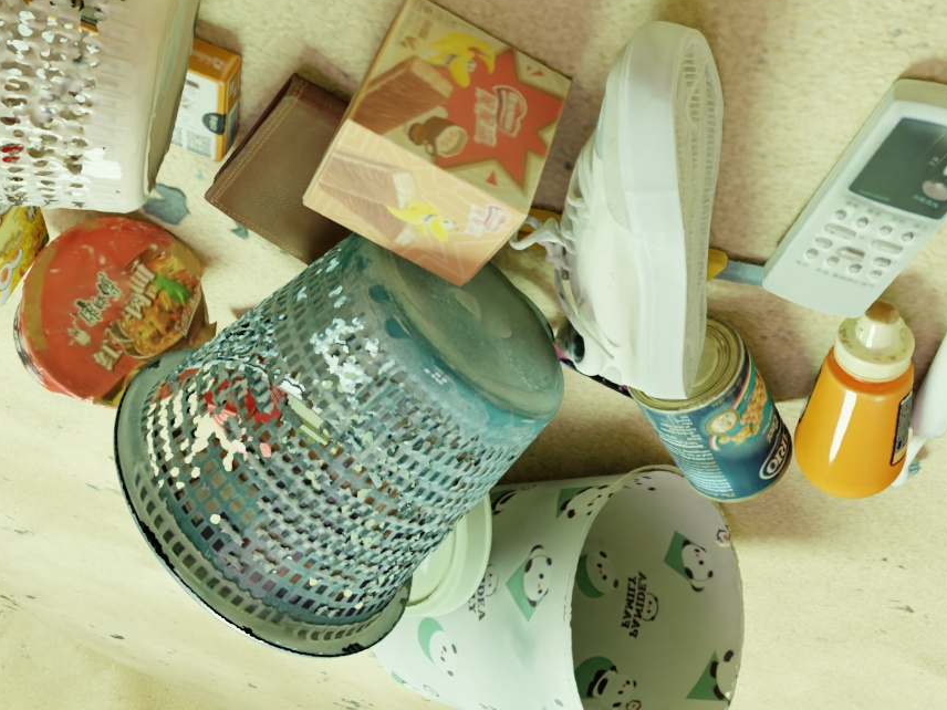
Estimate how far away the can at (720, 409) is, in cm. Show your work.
Opposite edges: (706, 330), (790, 459)
Actual size ~ 9.8 cm
Apparent size = sqrt((790 - 706)**2 + (459 - 330)**2) = 154 px
Focal length ~ 1020 px
Distance from the camera = focal length * actual size / apparent size = 1020 * 9.8 / 154 = 64.9 cm
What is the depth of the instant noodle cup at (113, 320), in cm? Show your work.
Opposite edges: (13, 327), (214, 327)
Actual size ~ 14.9 cm
Apparent size = 214 - 13 = 201 px
Distance from the camera = focal length * actual size / apparent size = 1020 * 14.9 / 201 = 75.6 cm
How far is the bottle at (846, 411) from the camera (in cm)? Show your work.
Opposite edges: (877, 300), (843, 498)
Actual size ~ 12.0 cm
Apparent size = sqrt((877 - 843)**2 + (498 - 300)**2) = 201 px
Distance from the camera = focal length * actual size / apparent size = 1020 * 12.0 / 201 = 60.9 cm
